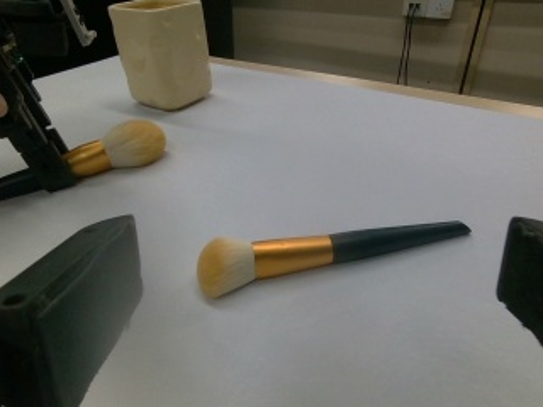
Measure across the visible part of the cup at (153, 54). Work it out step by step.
True span ~ 9.5 cm
Edges: (122, 60), (205, 46)
Span in the image = sqrt((205 - 122)**2 + (60 - 46)**2) = 84 px
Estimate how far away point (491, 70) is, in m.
1.34
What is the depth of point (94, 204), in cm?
28.0
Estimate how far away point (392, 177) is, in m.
0.30
